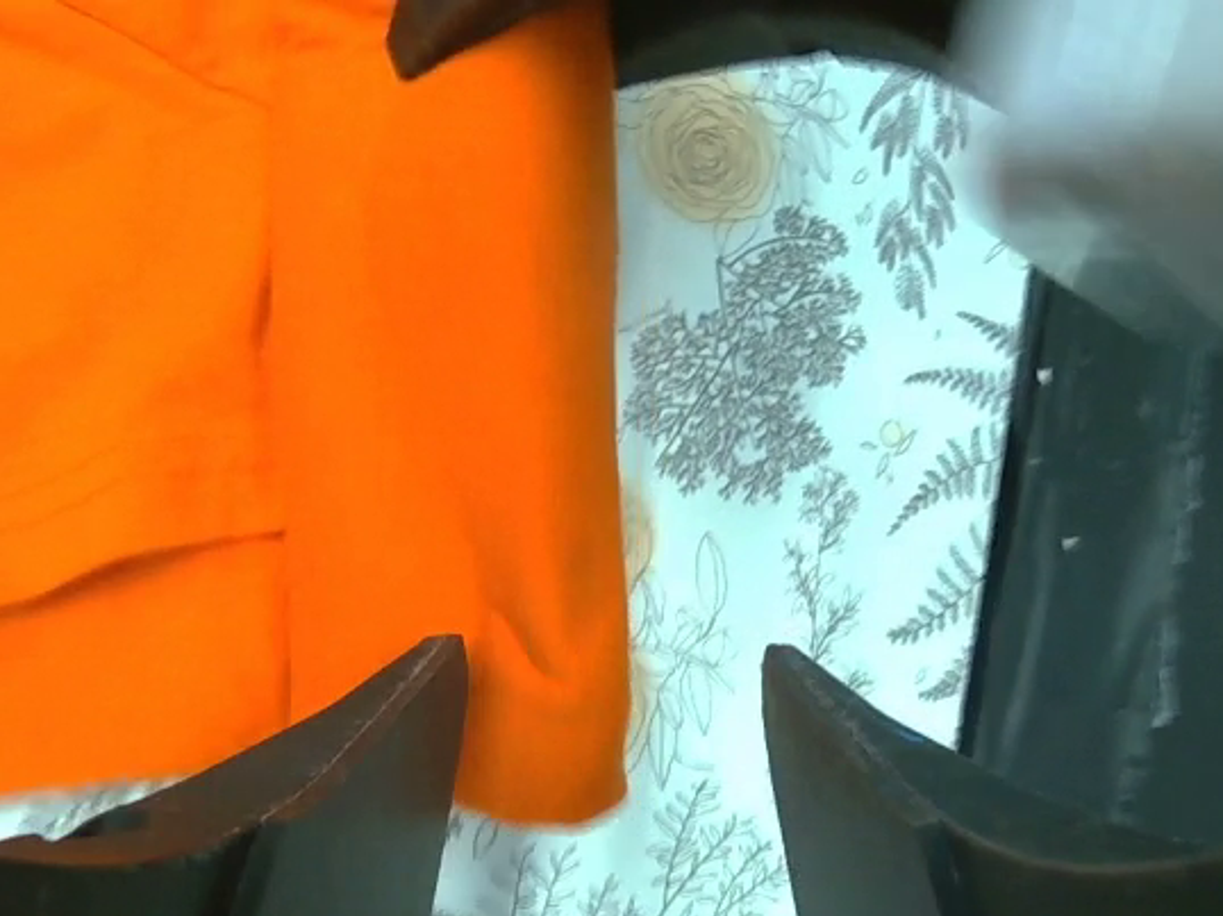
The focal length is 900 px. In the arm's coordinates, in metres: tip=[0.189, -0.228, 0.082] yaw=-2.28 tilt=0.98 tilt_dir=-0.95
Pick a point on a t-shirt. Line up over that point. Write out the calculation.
T-shirt: pixel (251, 364)
Spot straight below the gripper: (608, 661)
Gap right in the picture ≈ -0.060 m
Gap up in the picture ≈ 0.058 m
Picture right, in the arm's axes = (cos(yaw), sin(yaw)) = (cos(-2.28), sin(-2.28)) = (-0.651, -0.759)
Picture up, in the arm's axes = (-sin(yaw), cos(yaw)) = (0.759, -0.651)
Move = gap right * picture right + gap up * picture up = -0.060 * (-0.651, -0.759) + 0.058 * (0.759, -0.651) = (0.083, 0.008) m
New position = tip + move = (0.189, -0.228) + (0.083, 0.008) = (0.272, -0.220) m
Distance to move = sqrt(0.083^2 + 0.008^2) = 0.083 m
Lined up to begin with (within 0.02 m)? 0.083 >= 0.02, so no
